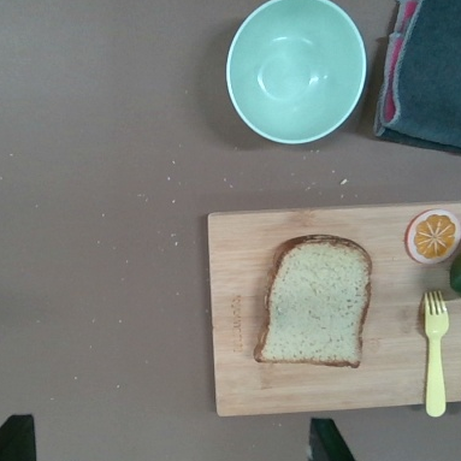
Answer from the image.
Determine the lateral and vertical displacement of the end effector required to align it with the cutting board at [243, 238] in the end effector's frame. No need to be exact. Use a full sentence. To center the cutting board at [243, 238] on the tool axis, the gripper moves 5cm to the right and 4cm up.
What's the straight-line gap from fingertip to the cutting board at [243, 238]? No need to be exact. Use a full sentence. From the fingertips, the distance to the cutting board at [243, 238] comes to 33cm.
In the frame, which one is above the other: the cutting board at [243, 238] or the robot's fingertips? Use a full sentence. In the frame, the cutting board at [243, 238] is above the robot's fingertips.
